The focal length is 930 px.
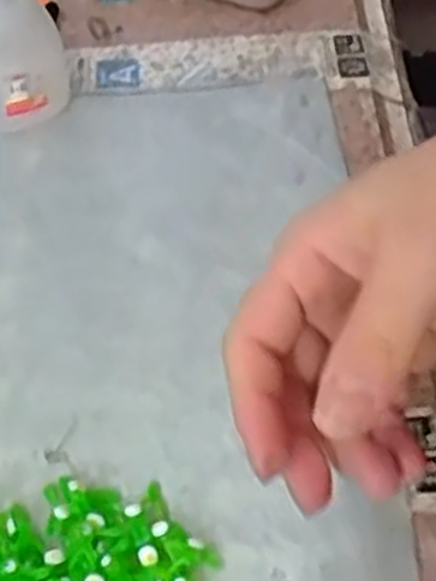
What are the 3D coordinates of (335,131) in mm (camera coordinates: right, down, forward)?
(50, -69, 403)

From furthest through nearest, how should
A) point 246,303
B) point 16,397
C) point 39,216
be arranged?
1. point 39,216
2. point 16,397
3. point 246,303

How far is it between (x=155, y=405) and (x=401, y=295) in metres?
0.12

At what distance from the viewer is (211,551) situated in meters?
0.30

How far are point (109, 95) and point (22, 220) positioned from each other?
0.08 m

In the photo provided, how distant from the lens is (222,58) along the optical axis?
0.43 m

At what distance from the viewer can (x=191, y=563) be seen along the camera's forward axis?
0.976 feet

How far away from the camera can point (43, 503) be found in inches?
12.36

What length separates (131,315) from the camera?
1.177ft

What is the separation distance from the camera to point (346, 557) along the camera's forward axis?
0.995ft

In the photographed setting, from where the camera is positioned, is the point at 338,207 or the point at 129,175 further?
the point at 129,175

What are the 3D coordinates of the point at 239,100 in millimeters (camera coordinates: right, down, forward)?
(9, -85, 414)

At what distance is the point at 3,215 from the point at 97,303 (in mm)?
60

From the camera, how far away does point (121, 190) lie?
0.39 meters

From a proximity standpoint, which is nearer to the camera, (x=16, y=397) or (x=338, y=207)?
(x=338, y=207)

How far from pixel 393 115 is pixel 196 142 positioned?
3.50 inches

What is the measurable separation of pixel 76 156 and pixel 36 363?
0.10 meters

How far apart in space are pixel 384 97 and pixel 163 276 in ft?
0.44

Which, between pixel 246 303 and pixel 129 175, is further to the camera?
pixel 129 175

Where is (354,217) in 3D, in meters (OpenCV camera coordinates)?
(0.037, -0.020, 0.257)

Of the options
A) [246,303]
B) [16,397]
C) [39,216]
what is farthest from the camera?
[39,216]

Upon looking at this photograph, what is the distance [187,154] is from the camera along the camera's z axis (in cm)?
40.3

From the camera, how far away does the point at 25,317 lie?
35.7 cm
